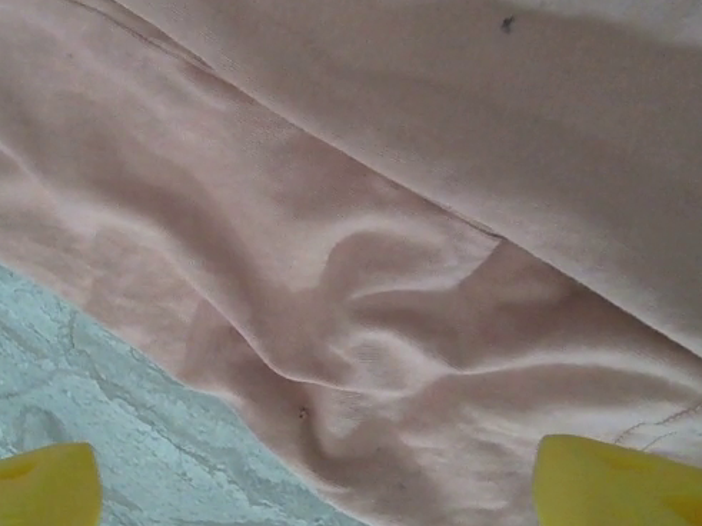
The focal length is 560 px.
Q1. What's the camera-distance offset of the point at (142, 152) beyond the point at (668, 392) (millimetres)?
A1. 25

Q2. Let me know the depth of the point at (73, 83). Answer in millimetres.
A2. 163

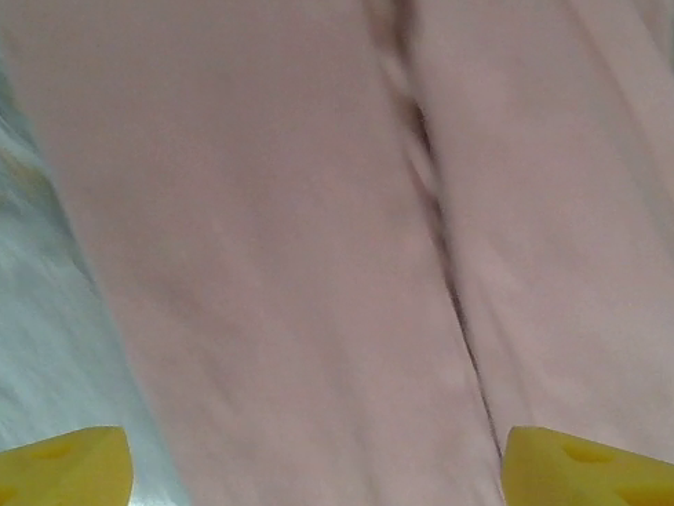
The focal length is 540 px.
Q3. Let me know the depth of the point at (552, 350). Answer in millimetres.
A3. 214

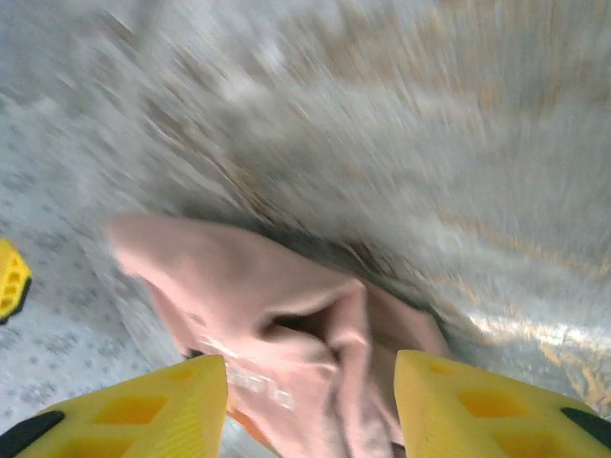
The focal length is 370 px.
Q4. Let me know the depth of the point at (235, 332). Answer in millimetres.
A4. 191

